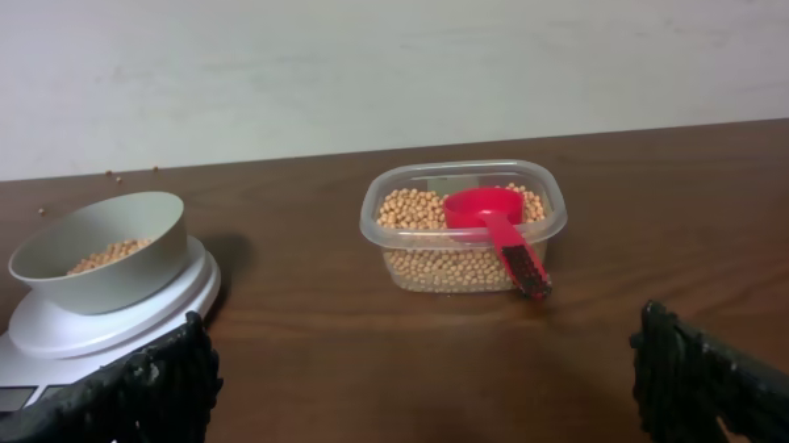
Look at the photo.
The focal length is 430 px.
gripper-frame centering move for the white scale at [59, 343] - 25.4cm left, then 14.3cm down
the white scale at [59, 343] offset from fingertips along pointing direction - 15.7cm
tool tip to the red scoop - 25.9cm
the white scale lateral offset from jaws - 25.4cm left
